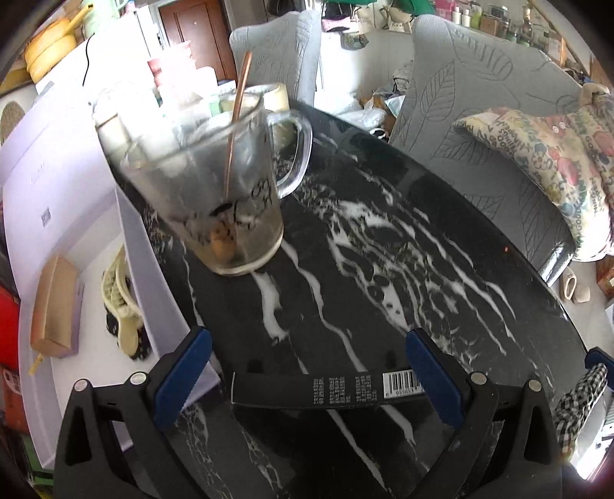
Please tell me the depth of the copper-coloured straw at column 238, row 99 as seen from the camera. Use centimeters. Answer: Around 11.4 cm.
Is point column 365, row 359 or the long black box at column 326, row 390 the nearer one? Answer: Looks like the long black box at column 326, row 390.
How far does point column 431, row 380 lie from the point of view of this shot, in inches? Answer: Roughly 3.0 in from the viewpoint.
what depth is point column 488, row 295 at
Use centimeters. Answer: It's roughly 13.7 cm from the lens.
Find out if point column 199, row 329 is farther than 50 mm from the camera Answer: Yes
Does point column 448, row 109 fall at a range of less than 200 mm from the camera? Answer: No
